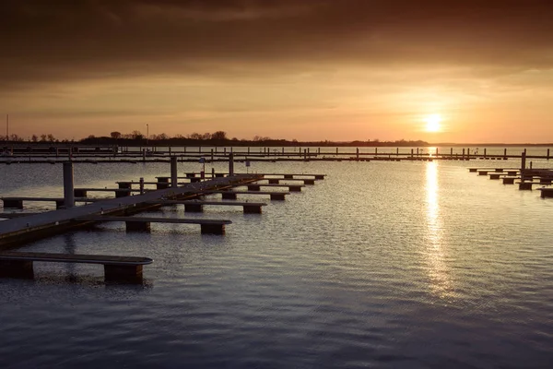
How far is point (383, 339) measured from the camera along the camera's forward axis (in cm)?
926

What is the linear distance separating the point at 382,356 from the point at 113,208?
56.0 feet

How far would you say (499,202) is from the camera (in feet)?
103

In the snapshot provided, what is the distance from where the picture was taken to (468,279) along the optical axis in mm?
13344

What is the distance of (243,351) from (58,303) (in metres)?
4.97

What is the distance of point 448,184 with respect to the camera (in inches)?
1823

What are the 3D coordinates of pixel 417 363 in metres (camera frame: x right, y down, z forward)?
(2.33, 2.95, 8.34)

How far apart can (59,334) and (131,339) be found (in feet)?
4.76

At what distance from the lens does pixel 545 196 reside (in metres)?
34.6

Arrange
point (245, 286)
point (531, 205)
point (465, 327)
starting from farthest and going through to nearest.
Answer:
point (531, 205), point (245, 286), point (465, 327)

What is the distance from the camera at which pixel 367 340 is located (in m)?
9.21

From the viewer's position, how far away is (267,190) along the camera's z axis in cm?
3931

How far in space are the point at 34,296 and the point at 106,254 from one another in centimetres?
449

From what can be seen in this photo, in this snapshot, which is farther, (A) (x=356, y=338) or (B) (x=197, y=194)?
(B) (x=197, y=194)

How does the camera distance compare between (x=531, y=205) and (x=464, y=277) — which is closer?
(x=464, y=277)

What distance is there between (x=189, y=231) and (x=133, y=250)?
3.84 meters

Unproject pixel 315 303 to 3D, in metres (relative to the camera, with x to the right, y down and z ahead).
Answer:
(0.87, 2.62, 11.23)

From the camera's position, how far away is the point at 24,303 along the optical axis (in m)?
11.2

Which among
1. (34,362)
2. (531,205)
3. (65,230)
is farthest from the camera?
(531,205)

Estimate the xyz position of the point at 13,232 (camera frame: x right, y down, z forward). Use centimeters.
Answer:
(-860, 158, 1659)

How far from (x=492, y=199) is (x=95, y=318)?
2905 cm

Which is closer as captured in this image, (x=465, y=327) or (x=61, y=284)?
(x=465, y=327)

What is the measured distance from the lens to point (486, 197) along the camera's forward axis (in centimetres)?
3450
